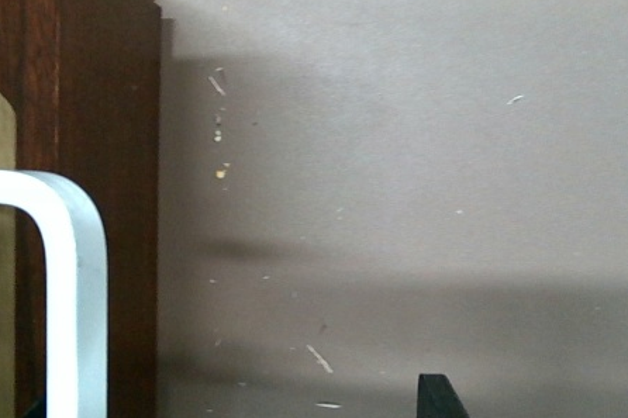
* **the white handle lateral side vs the fingertips:** Left.
* **Wrist image vertical direction from the gripper's centerline for the white handle:** Up.
